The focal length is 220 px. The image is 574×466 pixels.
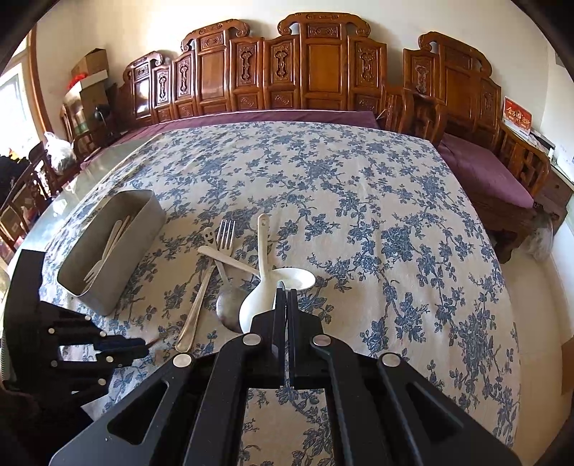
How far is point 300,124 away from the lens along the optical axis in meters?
0.59

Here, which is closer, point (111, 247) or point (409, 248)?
point (409, 248)

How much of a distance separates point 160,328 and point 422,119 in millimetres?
1016

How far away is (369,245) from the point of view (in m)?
0.27

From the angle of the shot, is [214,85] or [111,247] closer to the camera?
[111,247]

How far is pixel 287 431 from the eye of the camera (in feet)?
0.46

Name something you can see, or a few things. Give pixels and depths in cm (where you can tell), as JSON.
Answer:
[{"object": "box", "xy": [118, 251], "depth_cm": 23.2}, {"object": "blue floral cloth", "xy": [359, 215], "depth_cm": 31.3}, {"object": "purple bench cushion", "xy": [481, 169]}]

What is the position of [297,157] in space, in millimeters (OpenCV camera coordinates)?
(26, -177, 442)

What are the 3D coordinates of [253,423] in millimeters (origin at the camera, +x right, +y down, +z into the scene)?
(-28, 161, 145)

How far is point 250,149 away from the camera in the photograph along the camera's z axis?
48.6 centimetres

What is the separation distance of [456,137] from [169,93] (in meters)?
1.90

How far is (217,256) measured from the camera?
262mm

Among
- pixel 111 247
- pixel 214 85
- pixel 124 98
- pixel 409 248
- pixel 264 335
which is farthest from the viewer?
pixel 124 98

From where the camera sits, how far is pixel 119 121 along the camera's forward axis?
1.34 meters

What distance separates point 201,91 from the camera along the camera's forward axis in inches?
45.30

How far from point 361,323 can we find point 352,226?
5.56 inches

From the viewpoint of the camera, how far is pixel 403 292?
223 millimetres

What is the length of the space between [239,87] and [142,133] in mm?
768
